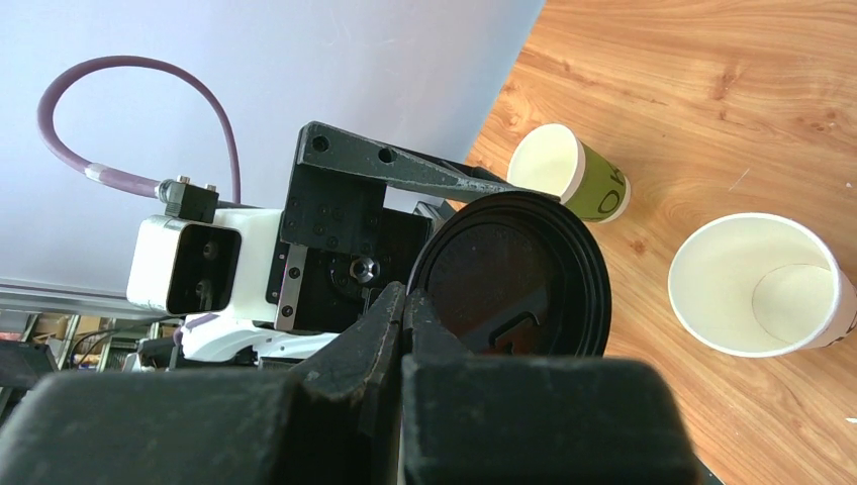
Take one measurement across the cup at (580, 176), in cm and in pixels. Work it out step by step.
True span ~ 12.9 cm
Edges: (518, 145), (629, 200)
Span in pixels = sqrt((629 - 518)**2 + (200 - 145)**2) = 124 px
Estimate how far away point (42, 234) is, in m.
0.615
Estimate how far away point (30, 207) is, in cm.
59.3
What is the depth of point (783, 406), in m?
0.320
